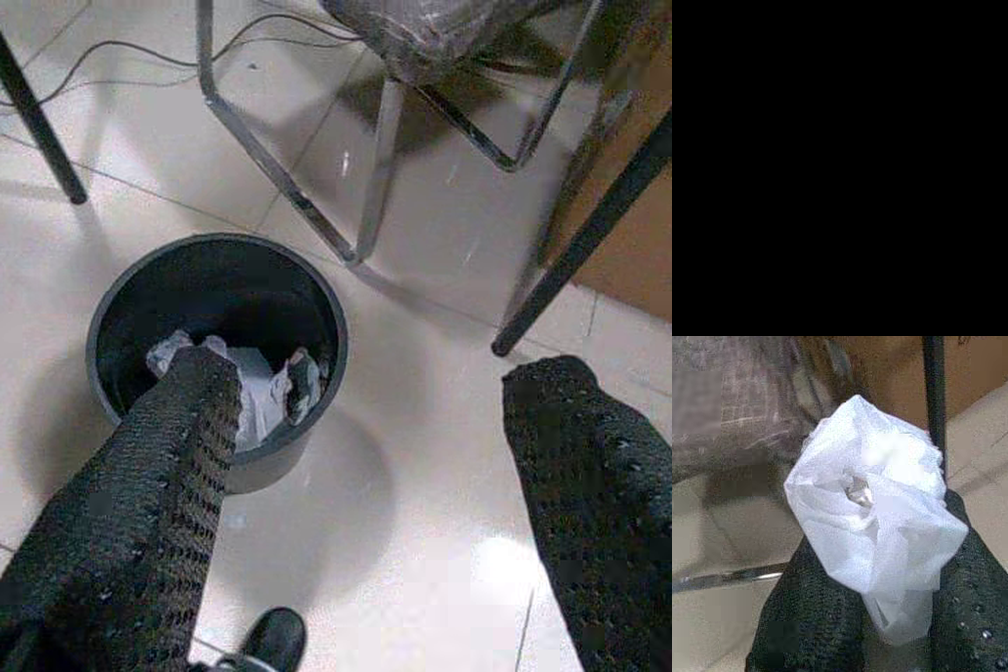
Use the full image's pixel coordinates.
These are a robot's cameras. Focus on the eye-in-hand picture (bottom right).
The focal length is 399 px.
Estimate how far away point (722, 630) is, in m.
0.775
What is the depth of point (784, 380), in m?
0.531
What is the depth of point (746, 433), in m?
0.487
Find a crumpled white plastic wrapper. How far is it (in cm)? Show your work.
Pixel: (869, 509)
Opposite edges: (823, 566), (942, 475)
Span in the image = √((942 - 823)² + (566 - 475)²) = 150 px
Physical span ≈ 2.6 cm
Distance = focal length · physical span / span in the image = 399 · 2.6 / 150 = 6.9 cm
